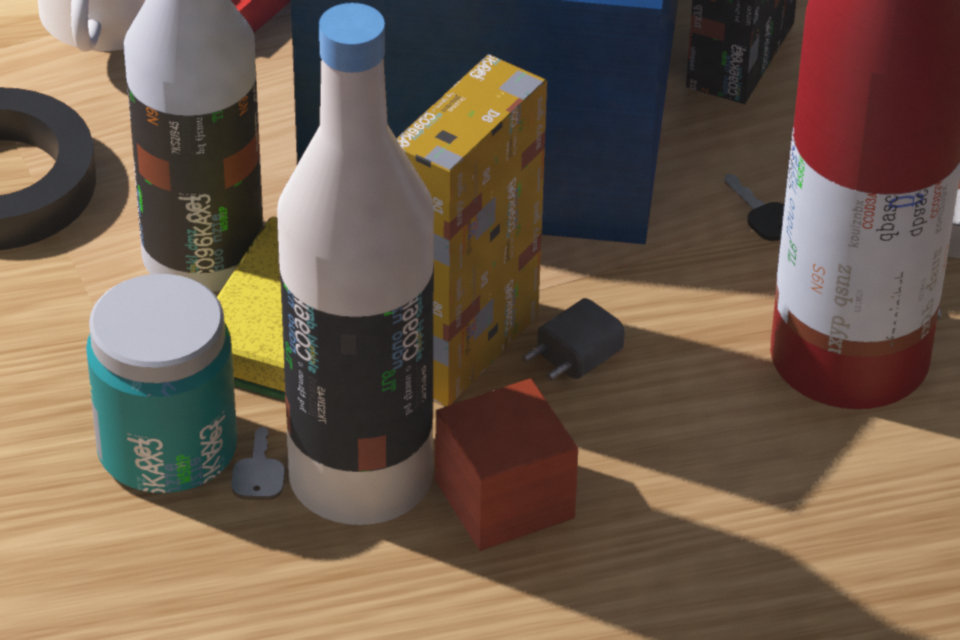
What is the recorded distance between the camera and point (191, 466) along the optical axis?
64.12 inches

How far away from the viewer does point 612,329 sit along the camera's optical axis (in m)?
1.707

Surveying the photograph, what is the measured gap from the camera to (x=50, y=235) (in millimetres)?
1786

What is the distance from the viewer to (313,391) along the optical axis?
1572 millimetres

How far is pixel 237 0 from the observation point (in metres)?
1.901

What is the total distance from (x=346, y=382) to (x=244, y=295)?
0.566 feet

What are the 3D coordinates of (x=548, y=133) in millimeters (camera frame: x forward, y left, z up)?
(1739, -38, 103)

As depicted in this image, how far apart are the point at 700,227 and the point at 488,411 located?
0.242m

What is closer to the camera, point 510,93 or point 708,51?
point 510,93

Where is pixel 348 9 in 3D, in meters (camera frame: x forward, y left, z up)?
(1.456, 0.061, 0.144)

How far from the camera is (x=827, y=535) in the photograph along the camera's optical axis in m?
1.630

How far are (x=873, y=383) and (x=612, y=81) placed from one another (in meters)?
0.216

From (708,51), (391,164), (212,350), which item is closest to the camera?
(391,164)

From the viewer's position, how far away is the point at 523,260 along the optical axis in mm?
1696

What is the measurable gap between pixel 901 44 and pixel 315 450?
35.9cm

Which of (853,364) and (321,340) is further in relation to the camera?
(853,364)

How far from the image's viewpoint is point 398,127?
1750mm

